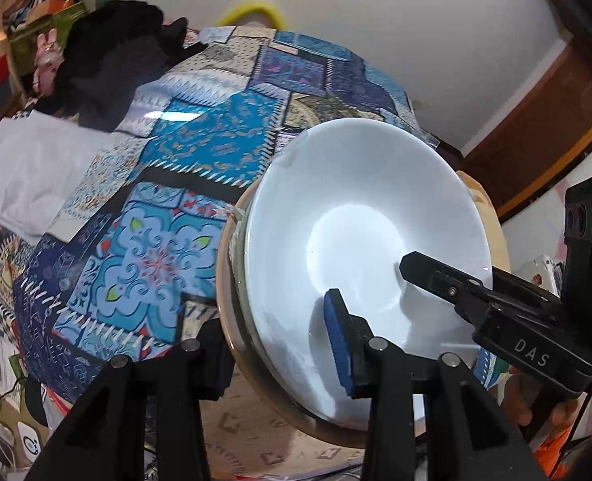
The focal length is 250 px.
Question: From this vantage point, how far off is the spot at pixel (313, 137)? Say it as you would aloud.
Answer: eleven centimetres

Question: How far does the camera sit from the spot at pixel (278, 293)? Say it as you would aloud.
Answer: eleven centimetres

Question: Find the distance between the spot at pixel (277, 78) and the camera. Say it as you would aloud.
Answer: forty-five centimetres

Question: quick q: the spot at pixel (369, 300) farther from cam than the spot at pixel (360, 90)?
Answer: no

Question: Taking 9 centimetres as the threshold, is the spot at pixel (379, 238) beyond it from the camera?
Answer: yes

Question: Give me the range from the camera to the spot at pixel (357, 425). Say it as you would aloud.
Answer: eight centimetres

